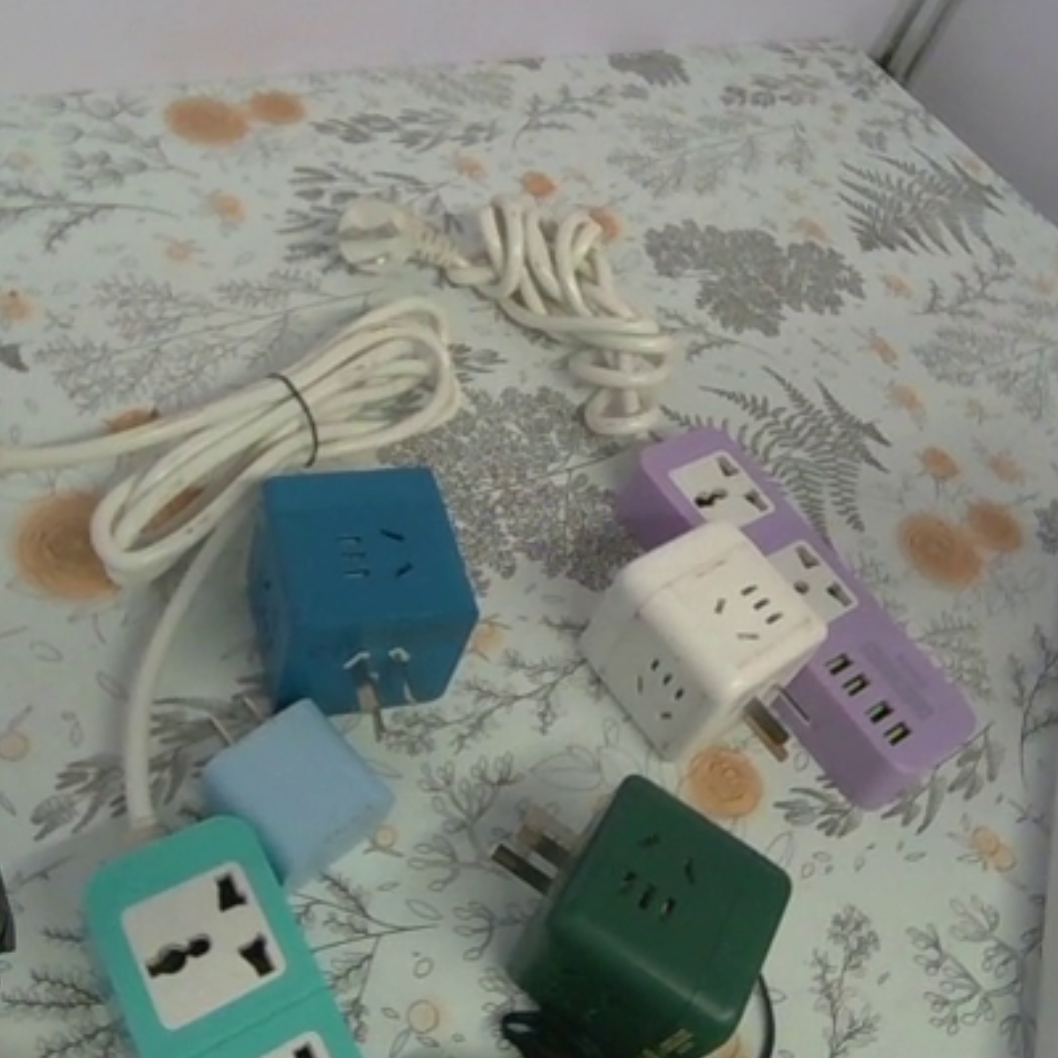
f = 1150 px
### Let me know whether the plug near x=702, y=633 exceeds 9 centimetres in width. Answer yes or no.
No.

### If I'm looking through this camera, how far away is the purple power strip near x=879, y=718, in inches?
About 16.3 inches.

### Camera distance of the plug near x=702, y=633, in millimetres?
About 376 millimetres.

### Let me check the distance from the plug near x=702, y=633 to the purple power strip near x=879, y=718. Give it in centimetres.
About 8.9 centimetres.

